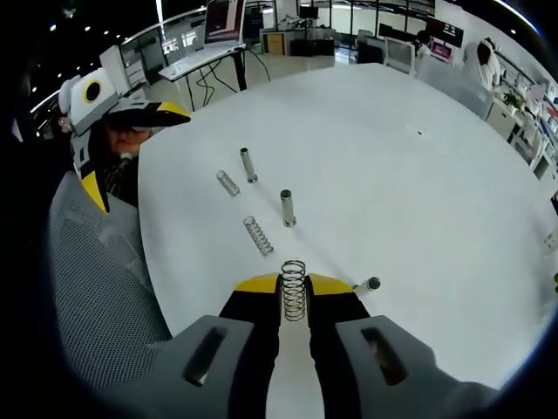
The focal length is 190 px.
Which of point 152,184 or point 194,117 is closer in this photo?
point 152,184

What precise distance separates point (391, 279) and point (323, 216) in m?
0.123

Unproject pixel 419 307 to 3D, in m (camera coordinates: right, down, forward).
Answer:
(0.158, 0.127, 0.149)

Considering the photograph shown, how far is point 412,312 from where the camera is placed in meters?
0.148

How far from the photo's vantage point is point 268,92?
0.527 meters

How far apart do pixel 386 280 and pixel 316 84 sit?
61.6 centimetres

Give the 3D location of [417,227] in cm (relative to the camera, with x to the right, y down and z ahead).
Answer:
(18.9, 3.9, 21.8)

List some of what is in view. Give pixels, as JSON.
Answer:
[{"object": "spring", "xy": [294, 291]}]

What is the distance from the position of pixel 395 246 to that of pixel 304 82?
598 millimetres

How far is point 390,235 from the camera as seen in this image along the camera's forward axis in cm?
21.7

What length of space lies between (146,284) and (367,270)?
1.066ft

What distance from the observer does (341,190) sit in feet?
0.886

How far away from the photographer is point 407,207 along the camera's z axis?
24.1 cm

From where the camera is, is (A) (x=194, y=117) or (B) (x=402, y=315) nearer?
(B) (x=402, y=315)

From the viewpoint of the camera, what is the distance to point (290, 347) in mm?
146

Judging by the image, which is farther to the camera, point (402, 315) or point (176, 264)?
point (176, 264)

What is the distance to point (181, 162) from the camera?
0.347 metres

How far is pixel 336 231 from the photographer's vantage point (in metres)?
0.228
